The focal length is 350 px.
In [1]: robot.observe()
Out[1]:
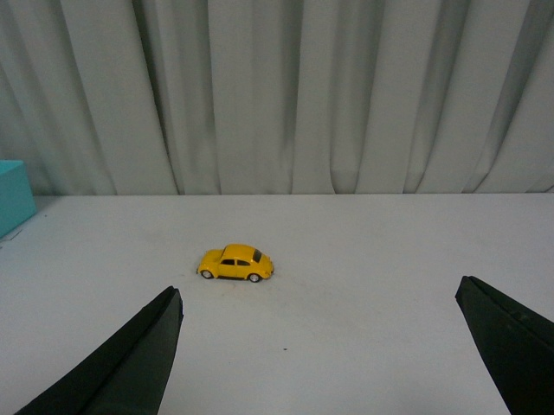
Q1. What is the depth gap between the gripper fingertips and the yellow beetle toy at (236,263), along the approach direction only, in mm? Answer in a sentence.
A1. Along the gripper's pointing direction, the yellow beetle toy at (236,263) lies ahead of the fingertips by 288 mm.

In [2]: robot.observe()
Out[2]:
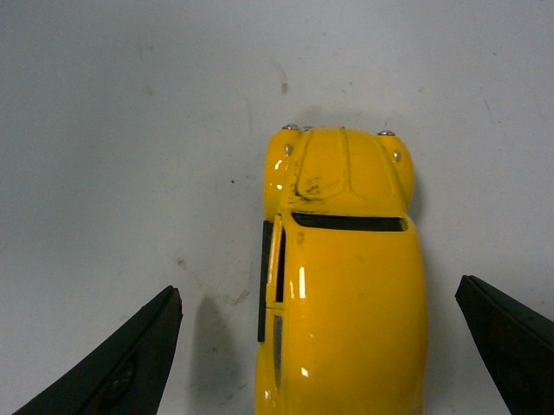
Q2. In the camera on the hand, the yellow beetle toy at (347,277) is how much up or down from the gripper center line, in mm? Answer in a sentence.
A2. In the wrist camera image, the vertical offset of the yellow beetle toy at (347,277) from the gripper's pointing line is 15 mm up.

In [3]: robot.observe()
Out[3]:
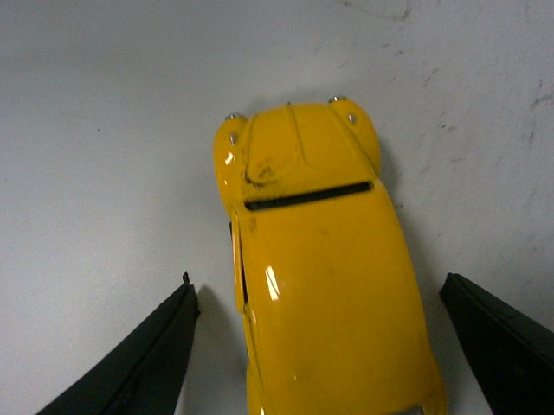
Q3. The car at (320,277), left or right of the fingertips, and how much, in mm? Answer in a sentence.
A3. I need to move sideways to line up with the car at (320,277), and the move is 2 mm to the right.

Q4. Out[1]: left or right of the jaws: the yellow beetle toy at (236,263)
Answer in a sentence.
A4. To center on the yellow beetle toy at (236,263), the arm must translate left.

